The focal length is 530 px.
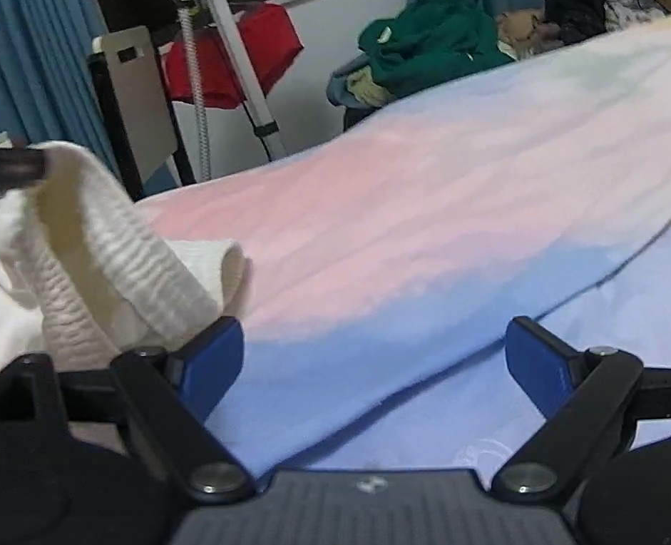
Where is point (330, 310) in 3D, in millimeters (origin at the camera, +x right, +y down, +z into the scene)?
(-4, 28, 388)

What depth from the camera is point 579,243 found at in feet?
1.111

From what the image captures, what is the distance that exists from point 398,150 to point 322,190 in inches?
3.83

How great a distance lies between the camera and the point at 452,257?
39.0cm

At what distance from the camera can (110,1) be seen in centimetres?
185.6

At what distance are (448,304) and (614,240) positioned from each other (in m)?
0.122

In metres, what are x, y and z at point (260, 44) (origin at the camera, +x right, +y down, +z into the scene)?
(-0.223, -0.645, 1.412)

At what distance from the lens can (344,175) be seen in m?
0.595

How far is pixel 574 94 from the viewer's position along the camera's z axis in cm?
55.8

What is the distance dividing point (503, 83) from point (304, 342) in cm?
46.8

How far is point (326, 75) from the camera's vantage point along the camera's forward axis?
1792 millimetres

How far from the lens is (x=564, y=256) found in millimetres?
332

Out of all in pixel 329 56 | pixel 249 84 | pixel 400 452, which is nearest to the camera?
pixel 400 452

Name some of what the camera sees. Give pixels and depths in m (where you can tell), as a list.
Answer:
- white garment (108, 257)
- bedspread (509, 214): 0.410 m

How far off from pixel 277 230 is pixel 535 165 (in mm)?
268

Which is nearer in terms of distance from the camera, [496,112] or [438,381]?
[438,381]

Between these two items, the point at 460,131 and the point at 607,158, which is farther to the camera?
the point at 460,131

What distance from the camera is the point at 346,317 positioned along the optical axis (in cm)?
37.6
